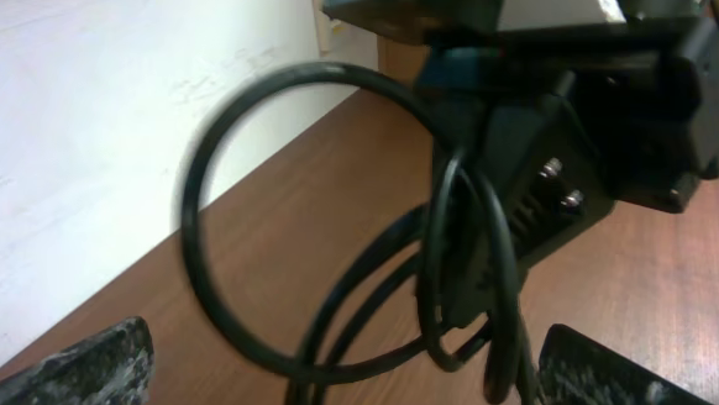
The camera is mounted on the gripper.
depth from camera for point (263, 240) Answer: From the viewpoint of this photo, point (263, 240) is 609 mm away.
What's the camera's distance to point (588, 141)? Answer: In this image, the depth of point (588, 141) is roughly 134 mm.
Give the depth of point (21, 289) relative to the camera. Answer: The distance between the lens and point (21, 289) is 470 mm.
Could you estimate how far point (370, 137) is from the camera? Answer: Point (370, 137) has a depth from the camera of 819 mm.
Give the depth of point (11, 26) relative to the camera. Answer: The image puts point (11, 26) at a depth of 397 mm.
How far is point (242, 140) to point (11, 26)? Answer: The straight-line distance between point (242, 140) and point (11, 26) is 355 mm.
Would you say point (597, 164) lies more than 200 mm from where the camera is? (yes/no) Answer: no
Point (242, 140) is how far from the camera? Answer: The depth at point (242, 140) is 714 mm.
